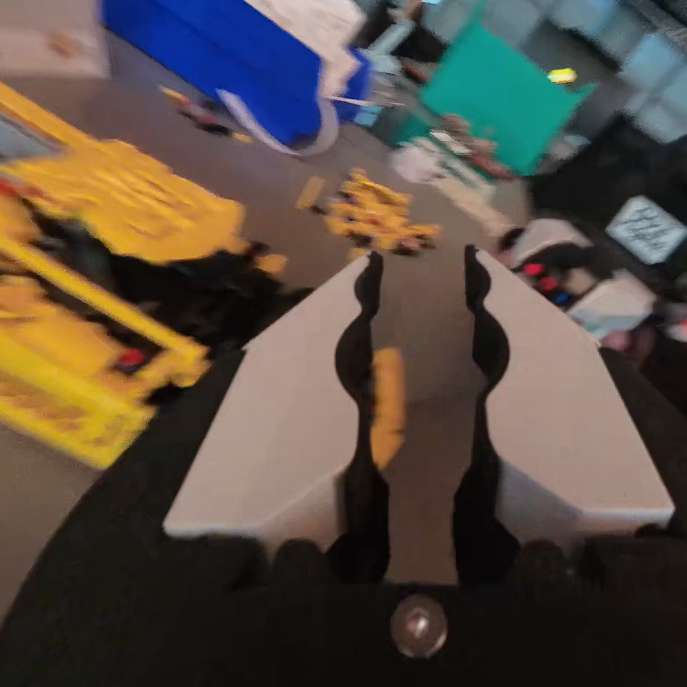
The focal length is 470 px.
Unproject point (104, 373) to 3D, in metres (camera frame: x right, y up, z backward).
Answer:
(-0.073, -0.008, -0.170)

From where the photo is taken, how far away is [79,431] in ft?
0.597

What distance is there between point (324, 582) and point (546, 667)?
0.026m

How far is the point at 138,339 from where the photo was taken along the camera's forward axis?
0.179 meters

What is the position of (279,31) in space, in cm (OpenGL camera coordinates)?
(-5.6, 29.6, -43.2)

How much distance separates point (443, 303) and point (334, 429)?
0.358 metres

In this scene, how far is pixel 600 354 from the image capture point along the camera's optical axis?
0.086m

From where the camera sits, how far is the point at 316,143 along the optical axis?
0.570 m

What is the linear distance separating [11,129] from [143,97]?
0.242 metres

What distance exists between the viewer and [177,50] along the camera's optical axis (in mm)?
485

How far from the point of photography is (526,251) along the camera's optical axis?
187 millimetres

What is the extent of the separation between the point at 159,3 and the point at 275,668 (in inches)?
22.45

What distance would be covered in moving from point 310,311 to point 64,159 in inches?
5.37

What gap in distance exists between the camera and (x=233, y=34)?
453 mm

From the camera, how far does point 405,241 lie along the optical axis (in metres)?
0.473

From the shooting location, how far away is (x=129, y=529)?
2.82 inches

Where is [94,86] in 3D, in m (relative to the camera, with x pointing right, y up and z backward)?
(-0.190, 0.207, -0.395)
